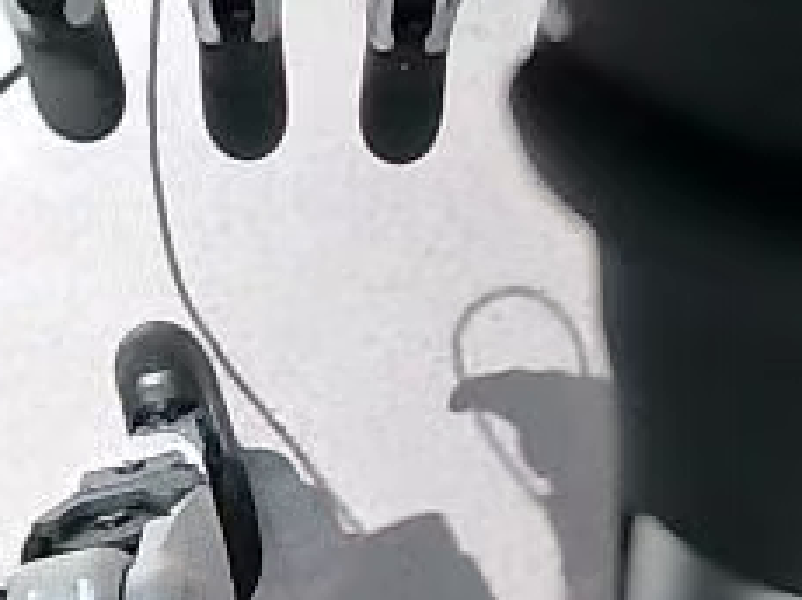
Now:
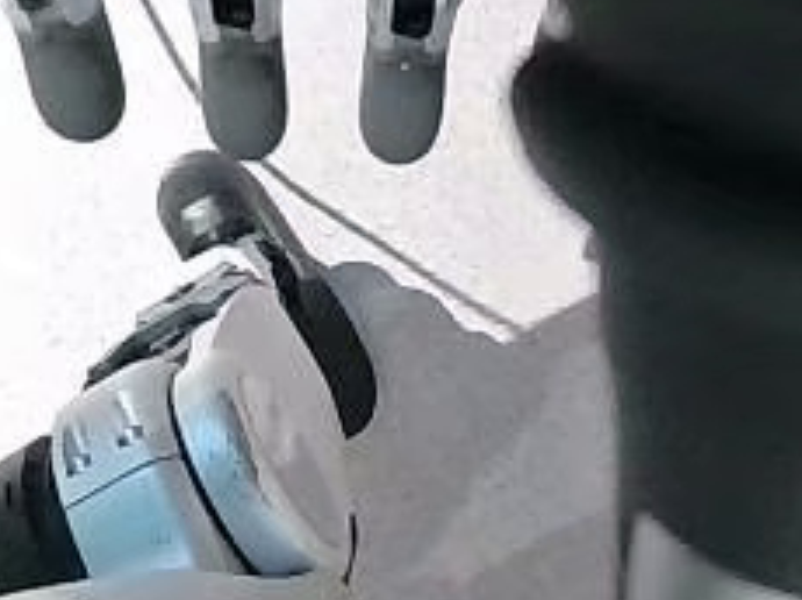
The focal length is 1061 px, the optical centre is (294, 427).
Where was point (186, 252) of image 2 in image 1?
[133, 419]
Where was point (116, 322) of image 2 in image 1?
[35, 449]
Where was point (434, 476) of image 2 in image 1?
out of view
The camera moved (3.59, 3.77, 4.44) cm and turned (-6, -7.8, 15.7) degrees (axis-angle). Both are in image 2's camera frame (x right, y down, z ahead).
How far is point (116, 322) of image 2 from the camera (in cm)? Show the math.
Same point in image 1: (35, 449)
Lens distortion: small
Without the rotation = (35, 449) rotated by (6, 7.8, -15.7) degrees = (183, 388)
Shift in x = 183 - 116 = 67 px
Pixels from centre = 183 - 294 = -111 px
Depth = (focal length * move right - pixels from centre * move ahead) / shift = (1061 * 3.59 - (-111) * 4.44) / 67 = (3808.99 - (-492.84)) / 67 = 4301.83 / 67 = 64.2 cm
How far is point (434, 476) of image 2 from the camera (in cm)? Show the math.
Same point in image 1: out of view, so can't triangulate
Depth by eye ≈ 70.7 cm
